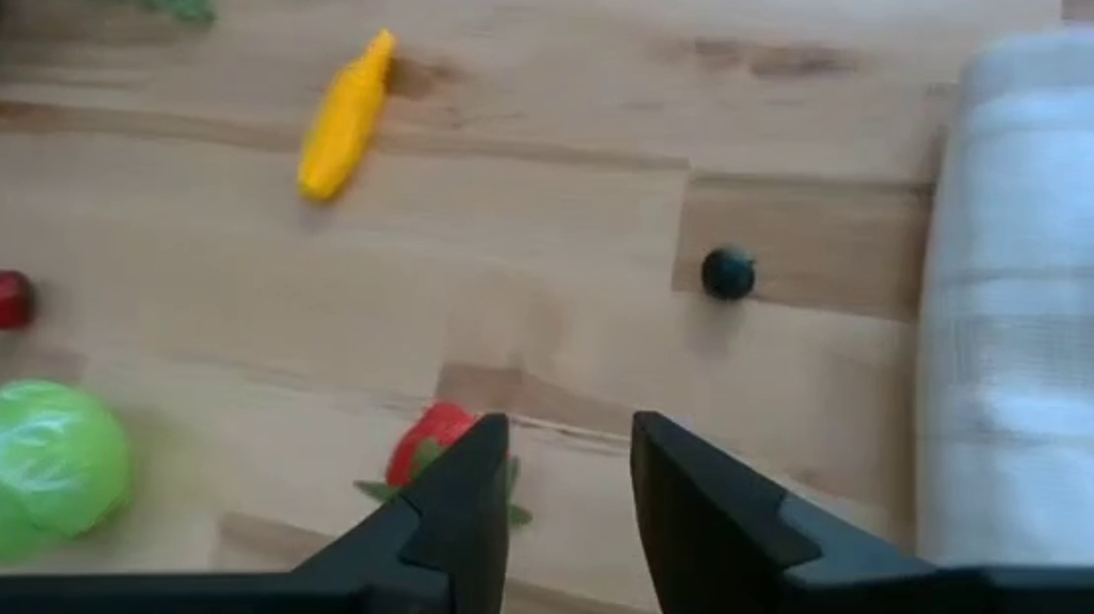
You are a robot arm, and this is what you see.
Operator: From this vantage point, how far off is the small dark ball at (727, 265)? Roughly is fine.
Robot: 18 cm
